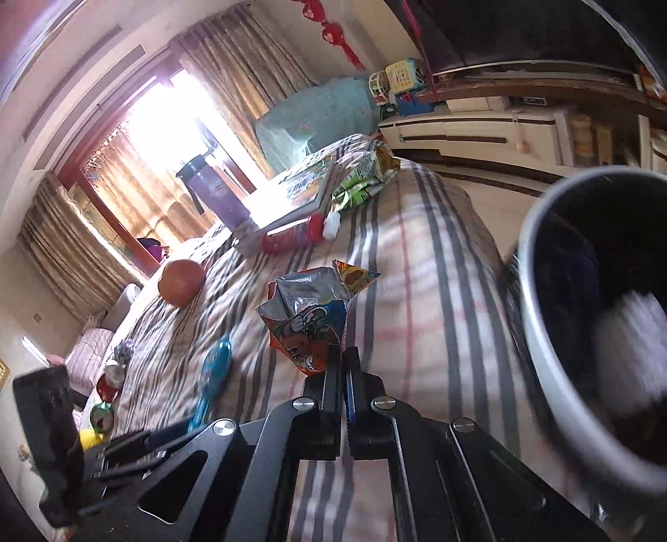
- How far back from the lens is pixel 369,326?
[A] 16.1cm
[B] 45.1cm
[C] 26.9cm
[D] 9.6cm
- A
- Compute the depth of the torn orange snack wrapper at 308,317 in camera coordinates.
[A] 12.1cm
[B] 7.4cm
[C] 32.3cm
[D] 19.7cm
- A
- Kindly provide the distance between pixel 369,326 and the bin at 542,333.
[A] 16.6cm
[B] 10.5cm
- B
